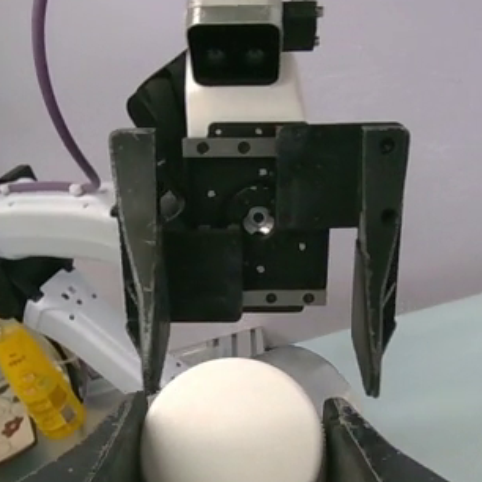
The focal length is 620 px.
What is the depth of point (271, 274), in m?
0.33
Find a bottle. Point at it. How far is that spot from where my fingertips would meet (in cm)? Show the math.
Where the fingertips would meet: pixel (239, 403), depth ≈ 14.9 cm
Bottle: pixel (37, 380), depth ≈ 84.3 cm
Ahead = object depth − fingertip depth = 84.3 − 14.9 = 69.4 cm
Right of the fingertips ≈ -28.4 cm
Down from the fingertips ≈ 4.8 cm
Distance = √(ahead² + right² + down²) = √(69.4² + (-28.4)² + 4.8²) = 75.1 cm
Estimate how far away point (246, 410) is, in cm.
13.0
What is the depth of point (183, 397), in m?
0.13
